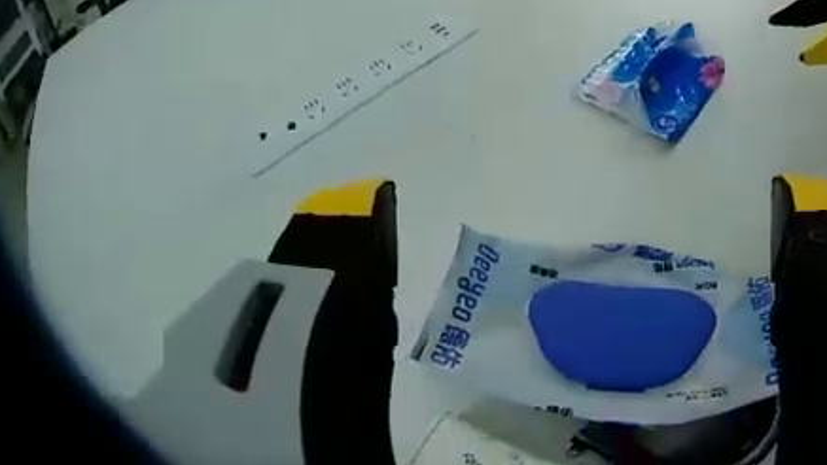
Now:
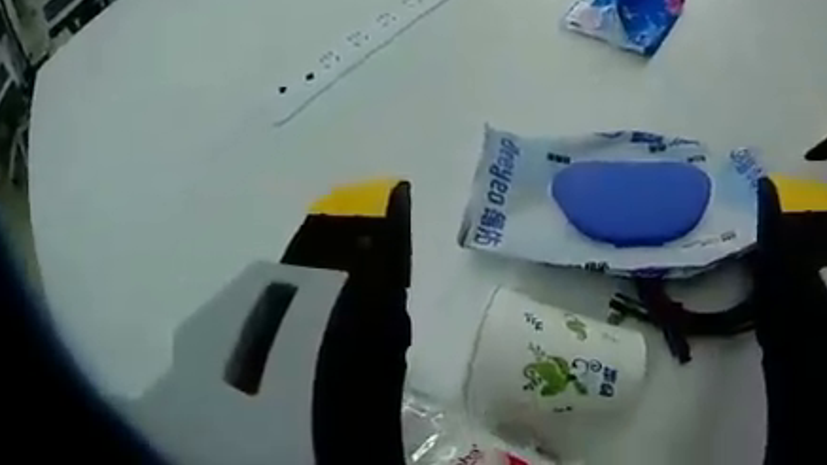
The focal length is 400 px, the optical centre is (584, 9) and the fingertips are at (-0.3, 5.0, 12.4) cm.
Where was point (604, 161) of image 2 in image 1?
[595, 283]
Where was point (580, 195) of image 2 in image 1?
[558, 323]
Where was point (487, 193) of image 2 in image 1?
[451, 308]
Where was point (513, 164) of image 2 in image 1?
[487, 275]
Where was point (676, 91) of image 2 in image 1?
[698, 191]
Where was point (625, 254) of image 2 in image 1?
[596, 398]
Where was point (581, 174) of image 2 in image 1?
[566, 298]
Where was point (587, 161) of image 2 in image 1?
[576, 281]
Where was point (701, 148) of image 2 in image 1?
[714, 272]
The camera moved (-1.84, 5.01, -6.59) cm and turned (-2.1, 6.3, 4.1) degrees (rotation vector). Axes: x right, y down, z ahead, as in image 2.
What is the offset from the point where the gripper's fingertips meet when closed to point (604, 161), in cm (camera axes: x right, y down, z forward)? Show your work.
Match in image 1: (595, 283)
Lens distortion: too large to triangulate
Estimated depth ≈ 27.9 cm
Right of the camera ≈ 1.5 cm
Down from the camera ≈ 11.2 cm
From the fingertips = (right, down, depth) − fingertips = (1.5, 11.2, 27.9) − (-0.3, 5.0, 12.4) = (1.8, 6.2, 15.5) cm
Is that point where the fingertips would close? no
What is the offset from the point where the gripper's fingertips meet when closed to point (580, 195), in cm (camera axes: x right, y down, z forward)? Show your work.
Match in image 1: (558, 323)
Lens distortion: too large to triangulate
Estimated depth ≈ 24.5 cm
Right of the camera ≈ -0.3 cm
Down from the camera ≈ 12.4 cm
From the fingertips = (right, down, depth) − fingertips = (-0.3, 12.4, 24.5) − (-0.3, 5.0, 12.4) = (0.0, 7.4, 12.1) cm
Is that point where the fingertips would close? no
